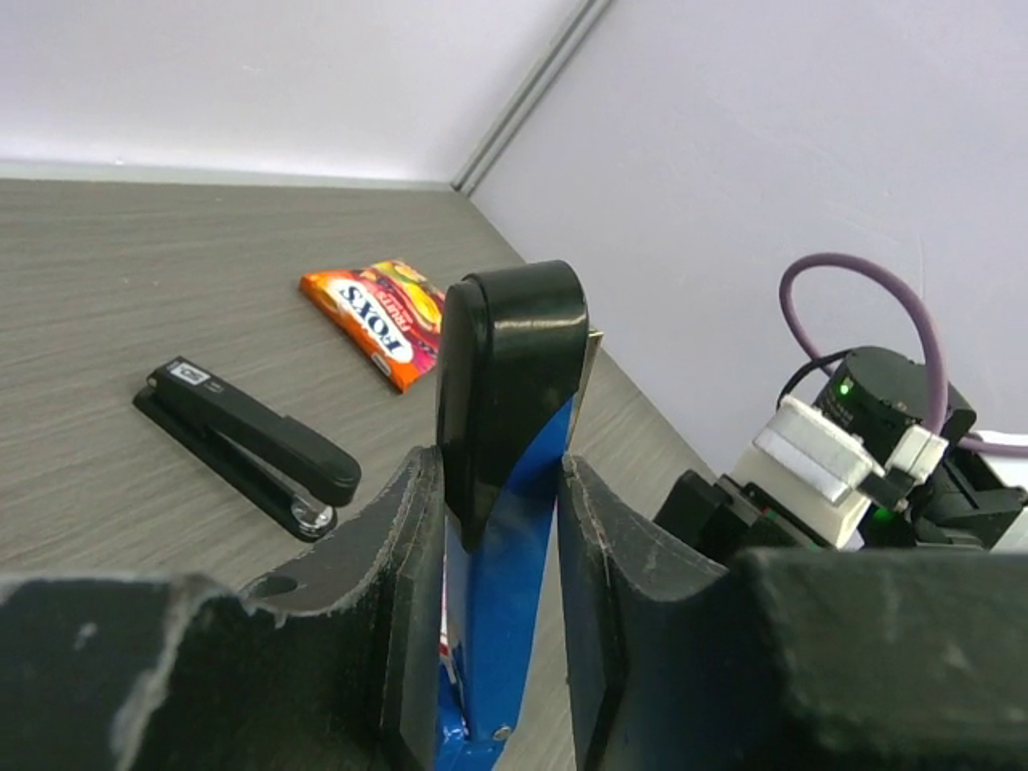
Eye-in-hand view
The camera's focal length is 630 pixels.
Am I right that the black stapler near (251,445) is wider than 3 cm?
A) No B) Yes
B
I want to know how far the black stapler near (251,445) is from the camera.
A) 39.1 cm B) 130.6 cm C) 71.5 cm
A
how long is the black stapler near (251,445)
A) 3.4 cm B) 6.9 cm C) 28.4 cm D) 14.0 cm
D
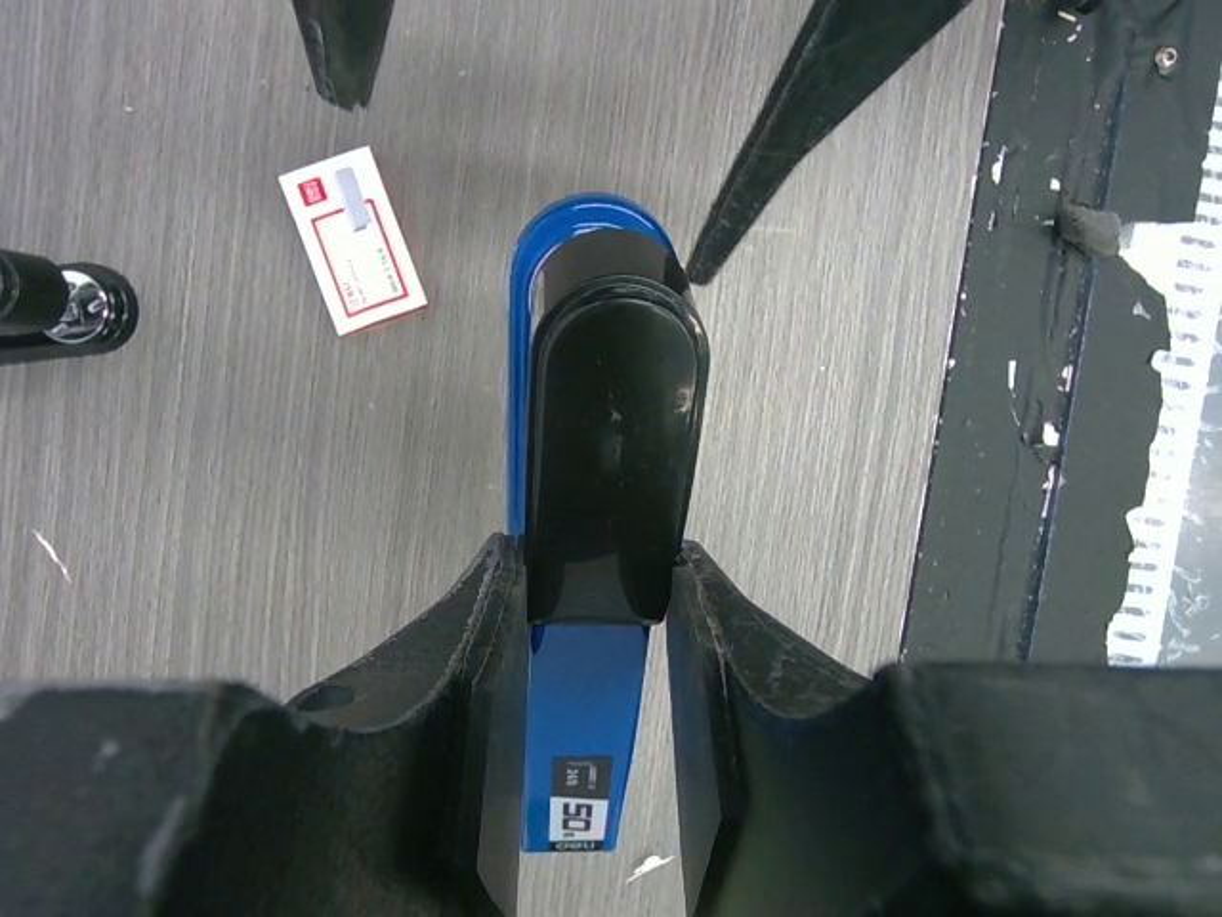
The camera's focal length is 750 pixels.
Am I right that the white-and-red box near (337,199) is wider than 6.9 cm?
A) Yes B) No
B
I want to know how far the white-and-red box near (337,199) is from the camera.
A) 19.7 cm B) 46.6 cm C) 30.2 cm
C
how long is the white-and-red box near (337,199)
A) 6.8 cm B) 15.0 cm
A
